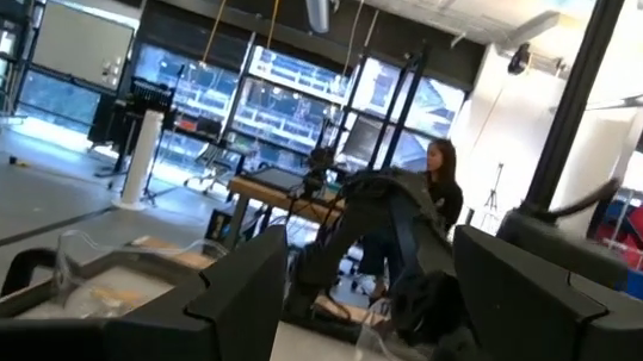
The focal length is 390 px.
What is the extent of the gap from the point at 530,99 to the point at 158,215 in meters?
4.014

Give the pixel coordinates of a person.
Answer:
[441,184]

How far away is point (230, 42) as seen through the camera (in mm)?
4597

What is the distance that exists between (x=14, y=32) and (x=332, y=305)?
398.6 cm

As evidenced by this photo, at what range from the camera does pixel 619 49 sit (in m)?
3.434

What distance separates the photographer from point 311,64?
4623mm

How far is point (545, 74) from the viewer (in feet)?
13.616

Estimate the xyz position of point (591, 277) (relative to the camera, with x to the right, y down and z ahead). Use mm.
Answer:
(139, 50, 193)

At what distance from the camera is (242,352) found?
0.234 feet

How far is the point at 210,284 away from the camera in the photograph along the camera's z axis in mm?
71

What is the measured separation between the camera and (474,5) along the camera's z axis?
387.8cm

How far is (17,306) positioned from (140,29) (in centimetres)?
479.2

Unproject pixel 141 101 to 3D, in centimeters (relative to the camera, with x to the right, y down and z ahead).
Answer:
(-167.3, -73.3, 363.0)

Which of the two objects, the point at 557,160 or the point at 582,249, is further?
the point at 557,160

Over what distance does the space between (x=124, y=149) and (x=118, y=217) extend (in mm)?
1199

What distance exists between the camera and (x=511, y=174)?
4187mm

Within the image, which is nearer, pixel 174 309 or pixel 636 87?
pixel 174 309

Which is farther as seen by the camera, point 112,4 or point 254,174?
point 112,4
